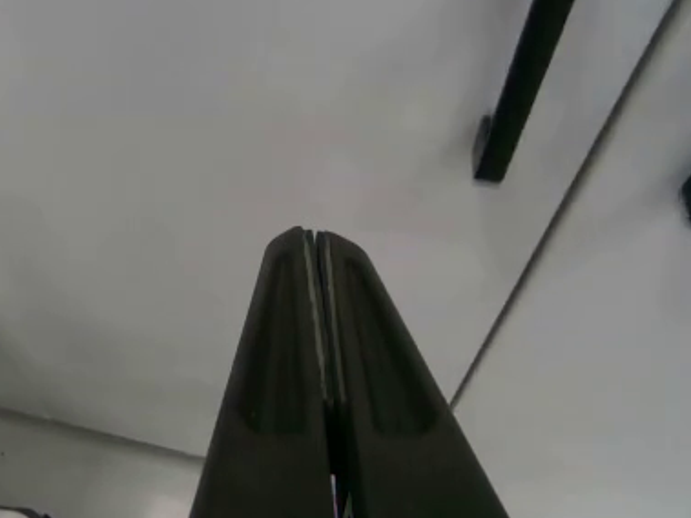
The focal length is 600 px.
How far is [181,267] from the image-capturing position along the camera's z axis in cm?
33.0

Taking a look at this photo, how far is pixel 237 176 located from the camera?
262 millimetres

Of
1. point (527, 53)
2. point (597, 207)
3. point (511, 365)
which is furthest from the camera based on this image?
point (511, 365)

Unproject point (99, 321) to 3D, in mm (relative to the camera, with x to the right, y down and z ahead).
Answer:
(-175, 45, 400)

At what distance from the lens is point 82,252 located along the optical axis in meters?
0.332

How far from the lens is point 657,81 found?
204 mm

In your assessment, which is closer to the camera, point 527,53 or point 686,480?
point 527,53

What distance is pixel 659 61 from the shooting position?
0.650 ft

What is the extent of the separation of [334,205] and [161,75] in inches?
3.68

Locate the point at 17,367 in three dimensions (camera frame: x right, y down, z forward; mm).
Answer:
(-296, 98, 496)

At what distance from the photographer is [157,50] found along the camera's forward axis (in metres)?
0.212

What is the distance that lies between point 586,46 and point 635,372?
22.2cm

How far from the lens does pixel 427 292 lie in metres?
0.317

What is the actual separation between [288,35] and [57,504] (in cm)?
63.5

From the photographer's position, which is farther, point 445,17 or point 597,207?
point 597,207

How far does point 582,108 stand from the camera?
216 mm

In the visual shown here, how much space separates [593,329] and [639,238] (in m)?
0.075

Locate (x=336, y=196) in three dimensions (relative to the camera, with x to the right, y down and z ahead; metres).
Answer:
(-0.005, -0.028, 0.265)

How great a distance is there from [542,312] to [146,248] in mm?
214

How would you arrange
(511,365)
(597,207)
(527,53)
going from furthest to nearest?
(511,365)
(597,207)
(527,53)

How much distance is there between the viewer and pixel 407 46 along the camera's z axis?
0.658ft

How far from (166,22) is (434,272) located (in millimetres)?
172
